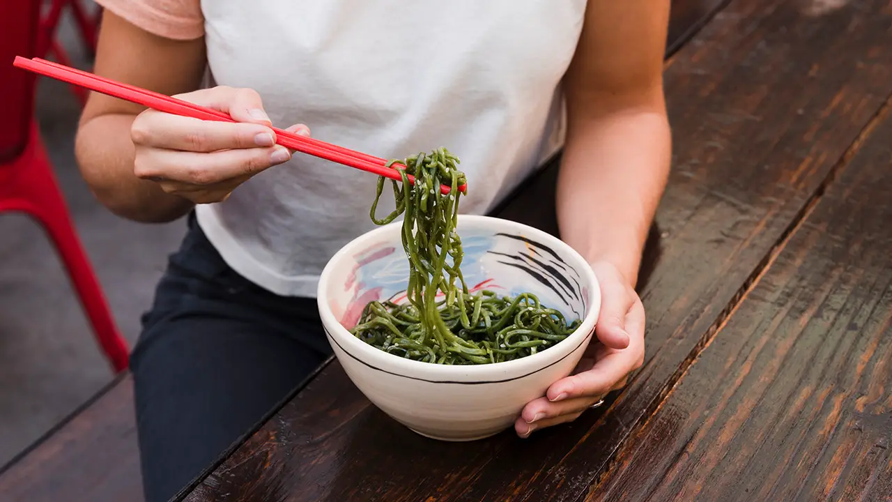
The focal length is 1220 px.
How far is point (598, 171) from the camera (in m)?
0.809
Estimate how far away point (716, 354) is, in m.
0.690
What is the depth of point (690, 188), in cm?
83.5
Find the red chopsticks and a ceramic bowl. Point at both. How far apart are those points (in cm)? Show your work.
Red chopsticks: at (212, 113), depth ≈ 64.3 cm
Ceramic bowl: at (443, 383), depth ≈ 58.7 cm
Gap across the image ≈ 18.2 cm
Depth gap = 64.3 - 58.7 = 5.6 cm
Distance = √(gap across the image² + depth gap²) = √(18.2² + 5.6²) = 19.0 cm
